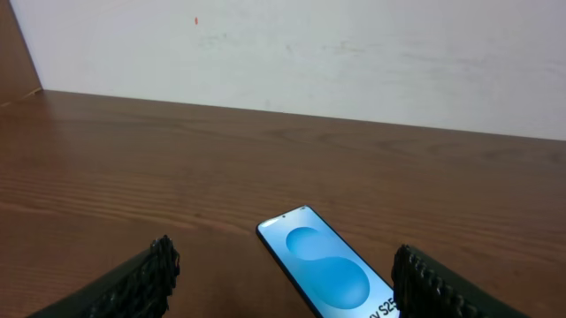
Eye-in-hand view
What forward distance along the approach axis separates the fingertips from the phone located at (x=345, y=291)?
10.9 cm
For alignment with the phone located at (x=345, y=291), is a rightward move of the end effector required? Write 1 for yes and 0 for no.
1
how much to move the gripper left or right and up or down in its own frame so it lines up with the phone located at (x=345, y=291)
5.5 cm to the right; 14.9 cm down
